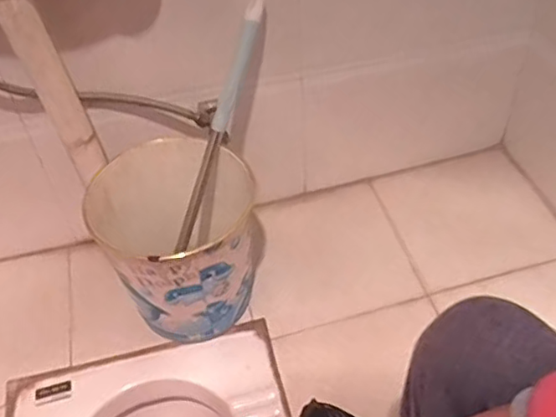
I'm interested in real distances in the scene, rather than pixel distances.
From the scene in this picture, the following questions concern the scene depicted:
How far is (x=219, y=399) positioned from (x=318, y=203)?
0.458 metres

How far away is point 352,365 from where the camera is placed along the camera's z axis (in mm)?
950

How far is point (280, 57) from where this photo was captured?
1005 millimetres

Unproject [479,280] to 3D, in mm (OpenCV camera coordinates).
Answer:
(378, 136, 1100)

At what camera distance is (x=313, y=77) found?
3.505 feet

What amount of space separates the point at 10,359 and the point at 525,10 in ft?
3.553

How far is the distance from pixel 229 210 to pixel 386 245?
316mm

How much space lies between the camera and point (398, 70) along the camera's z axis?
1.153 m

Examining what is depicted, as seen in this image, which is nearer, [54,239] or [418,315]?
[418,315]

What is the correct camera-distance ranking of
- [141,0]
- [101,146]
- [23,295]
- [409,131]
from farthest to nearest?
[409,131] > [23,295] > [101,146] > [141,0]

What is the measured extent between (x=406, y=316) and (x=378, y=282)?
102 millimetres

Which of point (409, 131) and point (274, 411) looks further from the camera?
point (409, 131)

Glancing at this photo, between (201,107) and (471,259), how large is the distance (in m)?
0.581

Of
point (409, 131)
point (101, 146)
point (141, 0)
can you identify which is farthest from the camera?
point (409, 131)

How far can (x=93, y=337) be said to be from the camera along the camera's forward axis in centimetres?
104.0

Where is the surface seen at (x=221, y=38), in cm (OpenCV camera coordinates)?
(-8.8, -26.6, 93.7)

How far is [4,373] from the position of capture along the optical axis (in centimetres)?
100.8

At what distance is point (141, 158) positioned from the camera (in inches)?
38.15

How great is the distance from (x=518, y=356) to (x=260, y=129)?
78.3 centimetres

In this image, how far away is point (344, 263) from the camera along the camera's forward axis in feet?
3.713

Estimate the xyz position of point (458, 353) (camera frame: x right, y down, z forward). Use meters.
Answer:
(0.130, 0.105, 0.424)

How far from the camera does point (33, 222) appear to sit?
1116mm

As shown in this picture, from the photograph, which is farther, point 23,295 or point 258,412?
point 23,295
